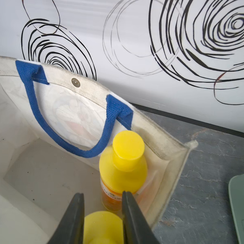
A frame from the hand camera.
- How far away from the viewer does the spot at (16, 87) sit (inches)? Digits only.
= 8.2
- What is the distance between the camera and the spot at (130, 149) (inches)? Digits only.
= 4.7
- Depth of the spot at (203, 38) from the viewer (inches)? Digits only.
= 13.1
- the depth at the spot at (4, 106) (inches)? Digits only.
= 8.9
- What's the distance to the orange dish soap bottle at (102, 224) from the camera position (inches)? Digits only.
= 2.7
